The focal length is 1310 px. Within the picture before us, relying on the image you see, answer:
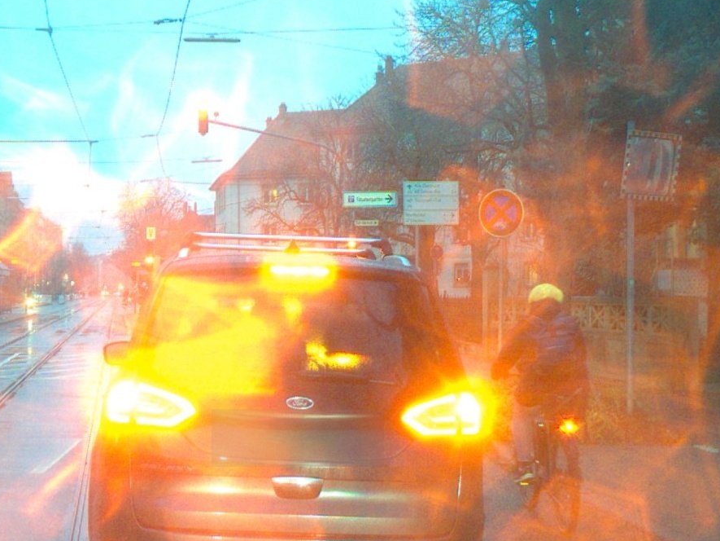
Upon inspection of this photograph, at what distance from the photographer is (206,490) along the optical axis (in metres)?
5.52

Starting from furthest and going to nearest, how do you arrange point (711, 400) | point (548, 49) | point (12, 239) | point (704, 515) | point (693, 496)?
1. point (12, 239)
2. point (711, 400)
3. point (548, 49)
4. point (693, 496)
5. point (704, 515)

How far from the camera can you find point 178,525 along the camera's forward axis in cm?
547

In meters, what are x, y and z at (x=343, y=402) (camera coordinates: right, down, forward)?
(-0.07, 0.53, 5.52)

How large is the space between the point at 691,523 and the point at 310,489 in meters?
4.98

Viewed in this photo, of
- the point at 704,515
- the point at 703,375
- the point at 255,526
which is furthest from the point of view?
the point at 703,375

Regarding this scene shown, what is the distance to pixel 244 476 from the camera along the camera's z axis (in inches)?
213

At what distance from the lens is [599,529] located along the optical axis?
919cm

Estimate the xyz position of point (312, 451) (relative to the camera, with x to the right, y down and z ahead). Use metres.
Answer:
(-0.20, 0.72, 5.49)

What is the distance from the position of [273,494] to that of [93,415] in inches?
32.3

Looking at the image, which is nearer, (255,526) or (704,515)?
(255,526)

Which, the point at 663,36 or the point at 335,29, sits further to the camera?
the point at 335,29

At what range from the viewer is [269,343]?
5.54 meters

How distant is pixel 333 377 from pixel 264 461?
0.45 metres

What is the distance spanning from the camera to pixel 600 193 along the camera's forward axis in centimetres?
1983

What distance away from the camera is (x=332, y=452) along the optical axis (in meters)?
5.52

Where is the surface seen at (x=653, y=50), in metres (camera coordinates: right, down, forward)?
(4.37, -3.13, 20.23)

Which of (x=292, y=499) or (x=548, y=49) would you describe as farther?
(x=548, y=49)

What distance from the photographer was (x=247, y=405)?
216 inches

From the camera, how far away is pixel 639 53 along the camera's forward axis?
22205 mm

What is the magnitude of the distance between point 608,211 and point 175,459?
15344mm

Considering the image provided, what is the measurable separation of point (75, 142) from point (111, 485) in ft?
112

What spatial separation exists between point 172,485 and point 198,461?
0.16m
